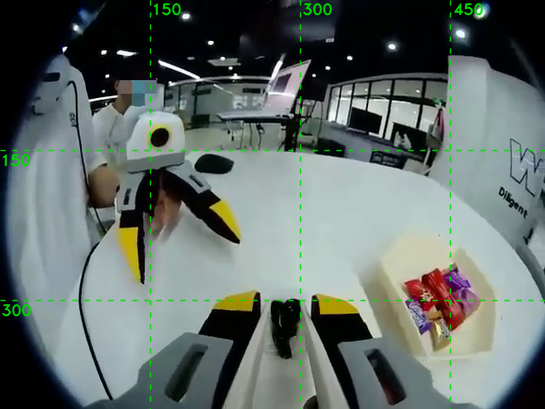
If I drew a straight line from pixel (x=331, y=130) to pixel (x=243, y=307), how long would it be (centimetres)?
316.0
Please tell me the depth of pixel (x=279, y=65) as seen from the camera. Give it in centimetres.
387.7
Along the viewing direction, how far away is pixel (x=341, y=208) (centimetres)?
30.9
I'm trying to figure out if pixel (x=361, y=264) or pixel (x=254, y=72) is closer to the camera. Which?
pixel (x=361, y=264)
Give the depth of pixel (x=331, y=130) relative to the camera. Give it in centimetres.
276.1
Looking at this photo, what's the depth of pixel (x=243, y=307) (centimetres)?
8.1
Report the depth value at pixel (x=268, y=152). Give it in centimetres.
57.9
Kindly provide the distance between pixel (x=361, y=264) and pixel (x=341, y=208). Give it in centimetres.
13.3
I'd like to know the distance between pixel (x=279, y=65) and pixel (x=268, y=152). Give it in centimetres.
521.3
